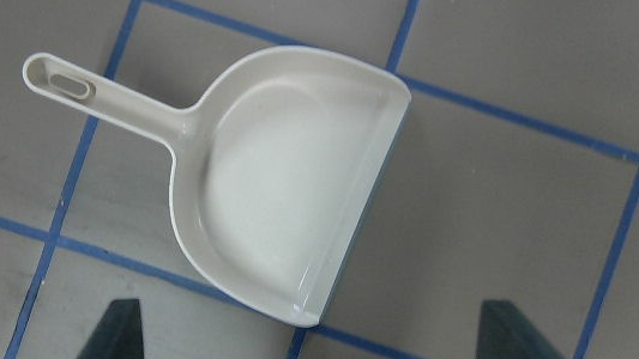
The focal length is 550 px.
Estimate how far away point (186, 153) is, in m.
0.507
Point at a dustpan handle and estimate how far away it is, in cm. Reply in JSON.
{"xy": [50, 75], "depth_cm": 50.2}
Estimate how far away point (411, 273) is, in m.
0.495
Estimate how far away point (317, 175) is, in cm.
50.6
